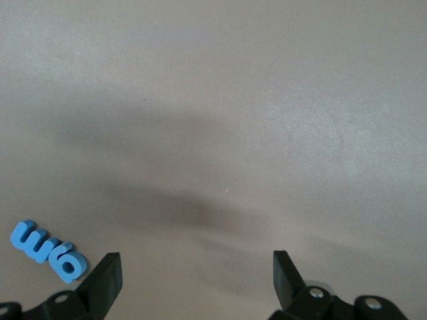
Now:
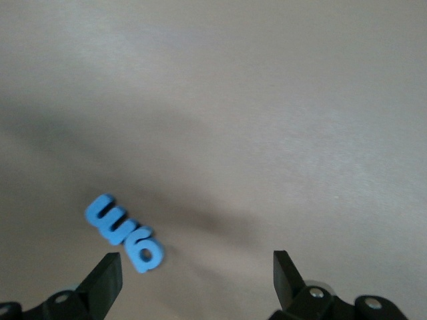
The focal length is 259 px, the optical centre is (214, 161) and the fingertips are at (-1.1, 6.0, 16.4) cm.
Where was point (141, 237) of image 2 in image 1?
[61, 253]
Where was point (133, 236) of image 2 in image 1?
[54, 253]
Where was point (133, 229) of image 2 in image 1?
[53, 246]
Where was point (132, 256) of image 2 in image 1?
[56, 269]
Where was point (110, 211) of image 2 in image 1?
[30, 234]
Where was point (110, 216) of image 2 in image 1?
[31, 239]
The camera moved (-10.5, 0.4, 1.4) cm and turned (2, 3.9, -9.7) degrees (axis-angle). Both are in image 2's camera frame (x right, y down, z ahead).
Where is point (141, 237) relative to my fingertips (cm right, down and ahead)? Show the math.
Match in image 1: (61, 253)
Lens distortion: small
With the camera's turn undone = (61, 253) rotated by (-2, -3.9, 9.7) degrees = (19, 237)
Parallax in x = 19 - 141 = -122 px
Pixels from centre = 19 - 214 = -195 px
Depth = (focal length * move right - pixels from centre * move ahead) / parallax = (259 * (-10.5) - (-195) * 1.4) / (-122) = (-2719.5 - (-273)) / (-122) = -2446.5 / (-122) = 20.1 cm
Right of the camera ≈ -5.8 cm
Down from the camera ≈ 6.0 cm
From the fingertips = (right, down, depth) - fingertips = (-5.8, 6.0, 20.1) - (-1.1, 6.0, 16.4) = (-4.7, 0.0, 3.7) cm
Between the fingers? no
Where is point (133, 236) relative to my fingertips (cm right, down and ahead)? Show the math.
Match in image 1: (54, 253)
Lens distortion: small
With the camera's turn undone = (54, 253) rotated by (-2, -3.9, 9.7) degrees = (11, 236)
Parallax in x = 11 - 133 = -122 px
Pixels from centre = 11 - 214 = -203 px
Depth = (focal length * move right - pixels from centre * move ahead) / parallax = (259 * (-10.5) - (-203) * 1.4) / (-122) = (-2719.5 - (-284.2)) / (-122) = -2435.3 / (-122) = 20.0 cm
Right of the camera = (x - centre x) * depth / focal length = (133 - 214) * 20.0 / 259 = -6.3 cm
Down from the camera = (y - centre y) * depth / focal length = (236 - 161) * 20.0 / 259 = 5.8 cm
From the fingertips = (right, down, depth) - fingertips = (-6.3, 5.8, 20.0) - (-1.1, 6.0, 16.4) = (-5.2, -0.2, 3.6) cm
Between the fingers? no
